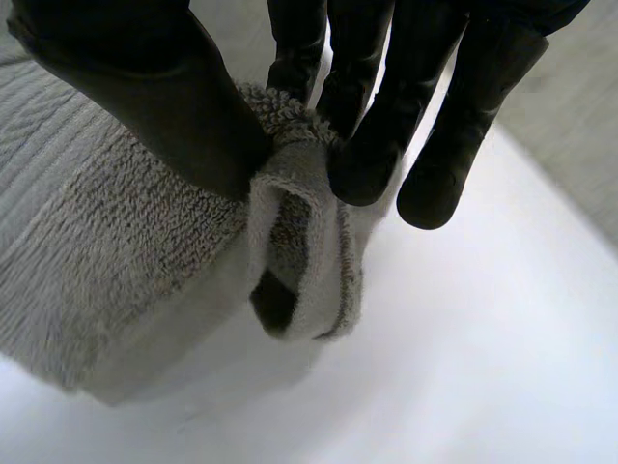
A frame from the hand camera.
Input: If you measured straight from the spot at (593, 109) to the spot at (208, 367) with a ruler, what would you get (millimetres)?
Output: 544 millimeters.
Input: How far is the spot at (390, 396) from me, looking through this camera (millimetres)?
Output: 224 millimeters.
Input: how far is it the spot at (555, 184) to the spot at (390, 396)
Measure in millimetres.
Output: 456 millimeters.
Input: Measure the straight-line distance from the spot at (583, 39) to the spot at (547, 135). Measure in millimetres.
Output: 118 millimeters.
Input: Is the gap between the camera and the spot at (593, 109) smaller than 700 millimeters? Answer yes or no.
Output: Yes.
